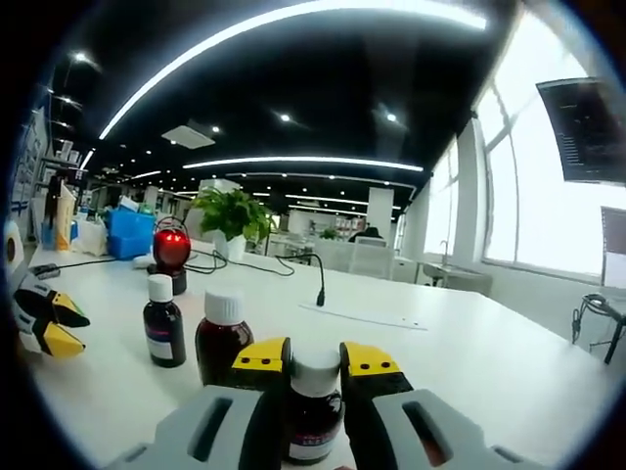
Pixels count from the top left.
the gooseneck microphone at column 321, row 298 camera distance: 47 centimetres
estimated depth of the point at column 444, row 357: 26 centimetres
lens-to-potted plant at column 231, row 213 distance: 77 centimetres
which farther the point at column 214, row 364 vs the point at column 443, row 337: The point at column 443, row 337
